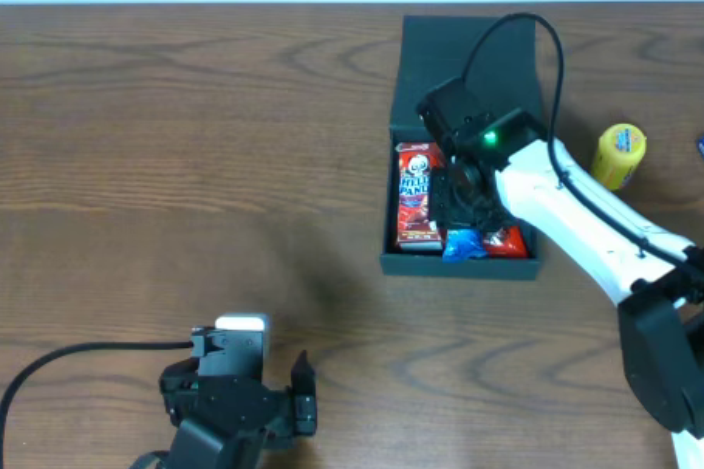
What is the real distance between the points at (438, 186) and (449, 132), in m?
0.106
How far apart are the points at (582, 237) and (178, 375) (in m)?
0.374
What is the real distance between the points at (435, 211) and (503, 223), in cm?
7.9
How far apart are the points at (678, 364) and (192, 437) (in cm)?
33.7
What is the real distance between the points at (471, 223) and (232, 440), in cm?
38.9
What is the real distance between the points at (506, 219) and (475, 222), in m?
0.036
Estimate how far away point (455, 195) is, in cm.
77.0
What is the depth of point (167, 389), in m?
0.639
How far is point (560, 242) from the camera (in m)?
0.587
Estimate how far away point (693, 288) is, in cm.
52.4
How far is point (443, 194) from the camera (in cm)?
79.6
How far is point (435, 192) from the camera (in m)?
0.795
